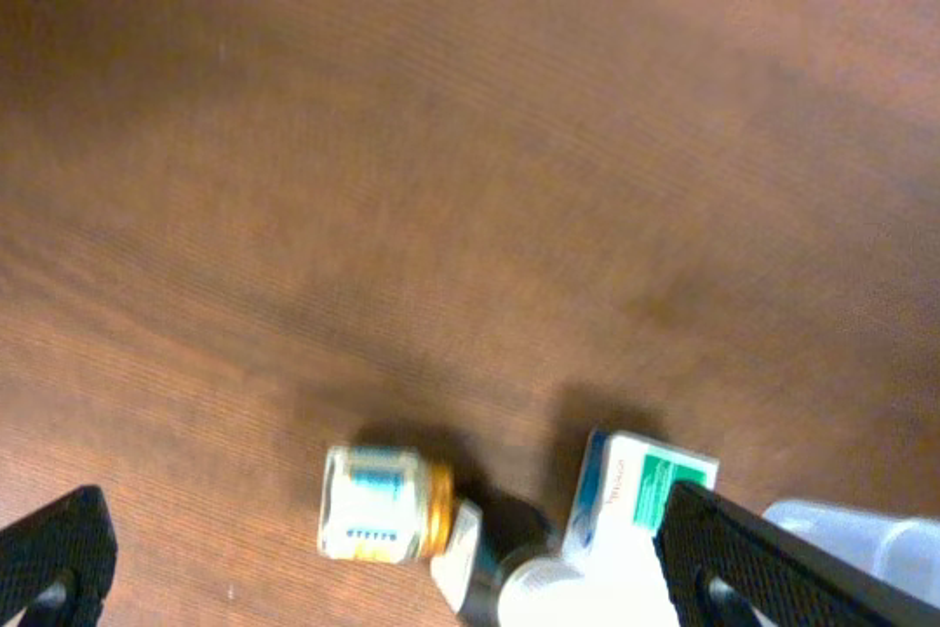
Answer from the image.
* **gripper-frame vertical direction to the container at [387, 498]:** down
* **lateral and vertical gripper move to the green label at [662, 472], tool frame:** right 119 millimetres / down 99 millimetres
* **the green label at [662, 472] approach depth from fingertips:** 121 millimetres
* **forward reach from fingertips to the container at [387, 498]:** 95 millimetres
